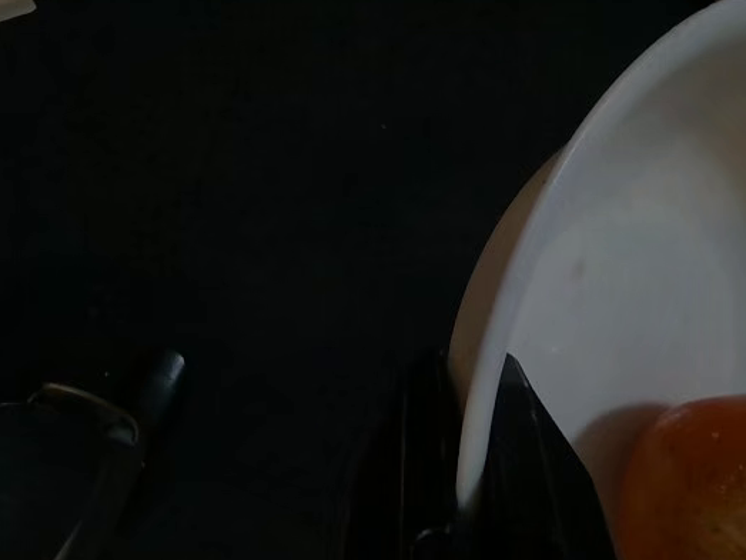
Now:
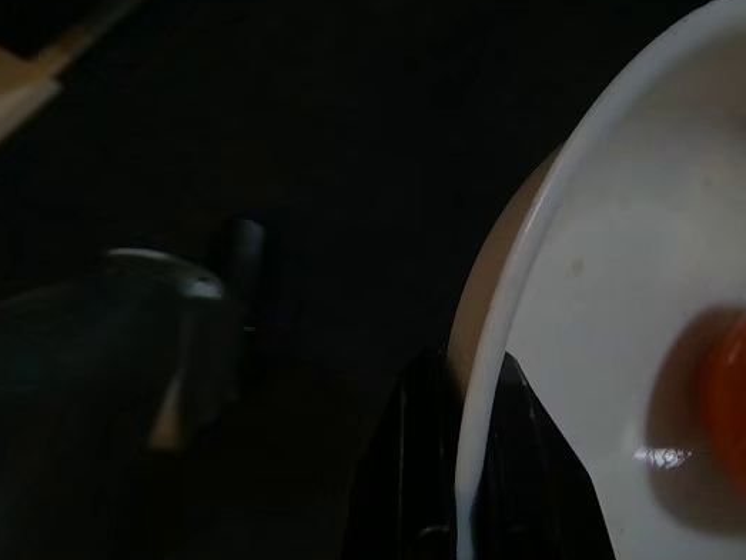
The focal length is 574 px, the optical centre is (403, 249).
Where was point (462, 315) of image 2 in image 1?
on the gripper
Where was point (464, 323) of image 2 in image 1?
on the gripper
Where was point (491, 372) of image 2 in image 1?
on the gripper
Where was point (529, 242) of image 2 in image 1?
moved
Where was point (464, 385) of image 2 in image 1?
on the gripper
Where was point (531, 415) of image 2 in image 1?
on the gripper
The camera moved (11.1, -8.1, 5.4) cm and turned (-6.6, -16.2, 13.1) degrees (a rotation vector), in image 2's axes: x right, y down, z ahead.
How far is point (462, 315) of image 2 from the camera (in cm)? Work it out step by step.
Same point in image 1: it moves with the camera, so can't triangulate
Estimated depth ≈ 8.8 cm
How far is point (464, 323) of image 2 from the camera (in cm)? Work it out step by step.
Same point in image 1: it moves with the camera, so can't triangulate
Estimated depth ≈ 8.4 cm
